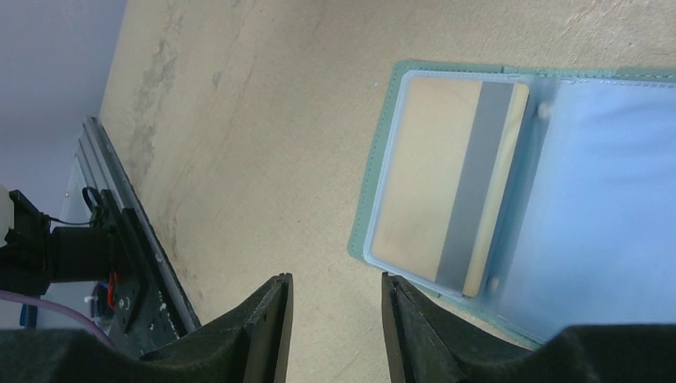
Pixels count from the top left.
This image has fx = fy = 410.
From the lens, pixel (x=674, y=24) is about 5.2 inches away.
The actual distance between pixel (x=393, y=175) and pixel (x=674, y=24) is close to 4.6 inches.
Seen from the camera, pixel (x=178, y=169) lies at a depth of 15.8 inches.
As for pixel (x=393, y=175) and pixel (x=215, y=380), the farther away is pixel (x=393, y=175).
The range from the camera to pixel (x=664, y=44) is 5.3 inches.
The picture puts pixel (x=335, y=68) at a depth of 9.9 inches.
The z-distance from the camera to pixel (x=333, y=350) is 9.1 inches.
